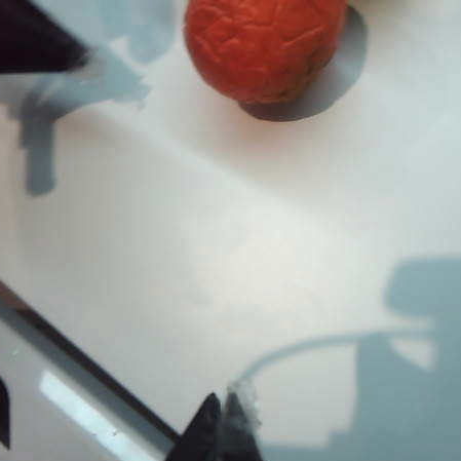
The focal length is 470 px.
> In the gripper's camera frame: up or down to point at the orange fruit @ (261, 32)?
up
> How much reach is still needed along the approach axis to get level with the orange fruit @ (261, 32)? Spell it out.
fourteen centimetres
